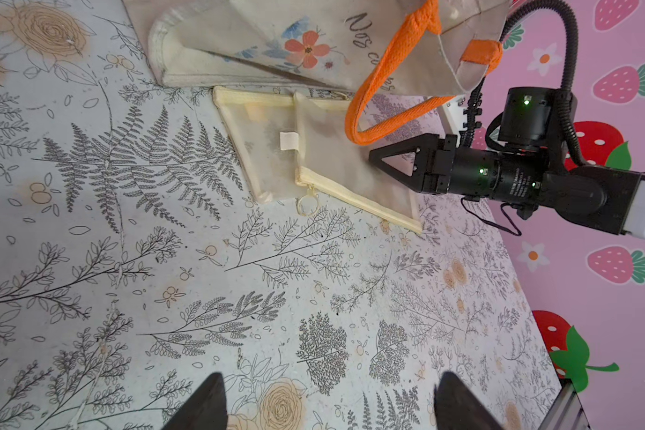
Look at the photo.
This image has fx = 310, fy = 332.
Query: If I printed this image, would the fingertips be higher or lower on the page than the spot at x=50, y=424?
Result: higher
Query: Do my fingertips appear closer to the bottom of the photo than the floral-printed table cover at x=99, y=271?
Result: yes
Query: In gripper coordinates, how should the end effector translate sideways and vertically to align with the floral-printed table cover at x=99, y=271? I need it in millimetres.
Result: left: 151 mm, down: 37 mm
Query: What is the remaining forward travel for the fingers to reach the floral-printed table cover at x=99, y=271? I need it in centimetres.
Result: about 9.8 cm
